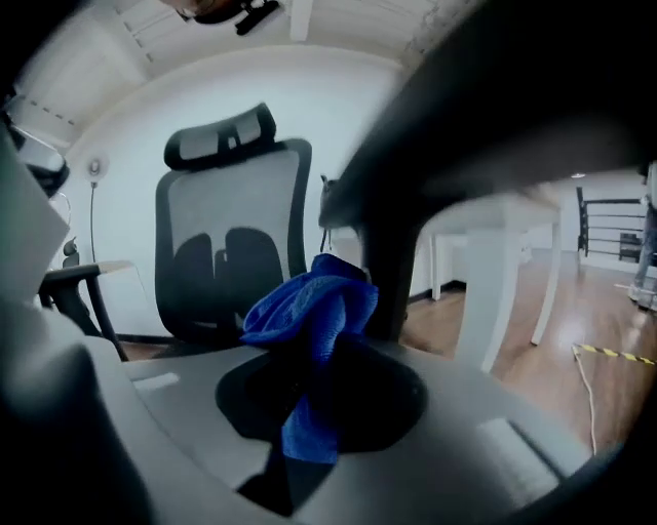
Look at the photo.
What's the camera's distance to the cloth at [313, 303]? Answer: 8.0 cm
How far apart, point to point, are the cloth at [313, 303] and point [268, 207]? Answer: 31.9 cm
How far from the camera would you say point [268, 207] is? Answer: 33.3 cm
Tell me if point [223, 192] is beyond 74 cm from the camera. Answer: no
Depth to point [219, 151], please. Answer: 32.6 cm
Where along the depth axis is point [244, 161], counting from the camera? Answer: 33.6 cm
